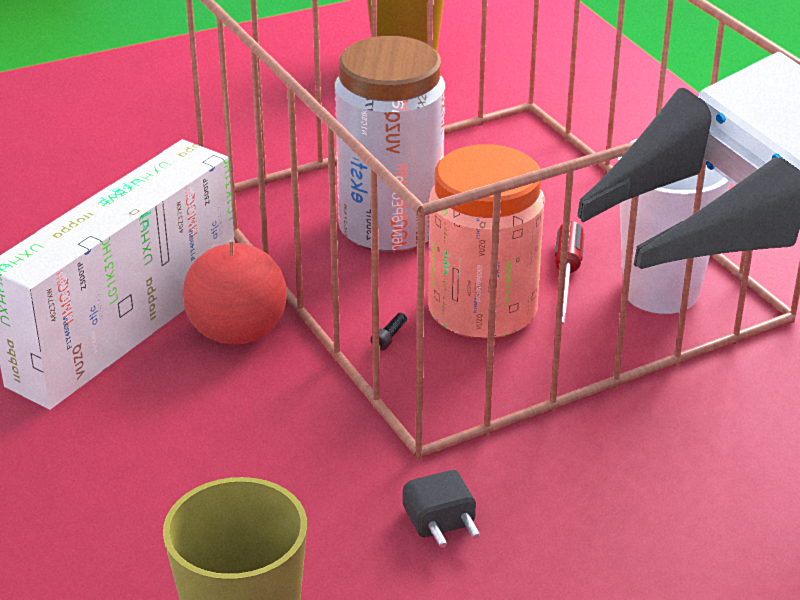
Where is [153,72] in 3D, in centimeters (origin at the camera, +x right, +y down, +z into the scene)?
(-20.0, -18.5, 129.1)

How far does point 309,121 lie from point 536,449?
0.408m

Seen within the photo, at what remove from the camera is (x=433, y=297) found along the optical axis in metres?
1.004

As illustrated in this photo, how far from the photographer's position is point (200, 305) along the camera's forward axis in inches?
38.06

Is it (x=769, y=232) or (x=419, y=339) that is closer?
(x=769, y=232)

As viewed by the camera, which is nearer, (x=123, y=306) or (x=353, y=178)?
(x=123, y=306)

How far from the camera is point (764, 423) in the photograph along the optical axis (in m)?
0.938

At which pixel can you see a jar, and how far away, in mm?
(472, 240), 954 mm

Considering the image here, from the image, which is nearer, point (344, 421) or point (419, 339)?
point (419, 339)

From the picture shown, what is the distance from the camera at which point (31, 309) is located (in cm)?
90.3

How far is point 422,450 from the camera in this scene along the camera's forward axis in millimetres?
909

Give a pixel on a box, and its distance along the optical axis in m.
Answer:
(109,271), 0.949 m

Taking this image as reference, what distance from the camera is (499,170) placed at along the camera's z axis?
3.162 feet

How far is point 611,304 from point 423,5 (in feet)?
1.086

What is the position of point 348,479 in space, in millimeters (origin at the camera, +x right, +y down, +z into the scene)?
(-29, 102, 899)

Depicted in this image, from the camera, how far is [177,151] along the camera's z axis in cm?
101.5

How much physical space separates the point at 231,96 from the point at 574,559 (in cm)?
55.6

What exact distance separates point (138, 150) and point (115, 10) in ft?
7.463

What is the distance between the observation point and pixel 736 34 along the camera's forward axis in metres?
3.284
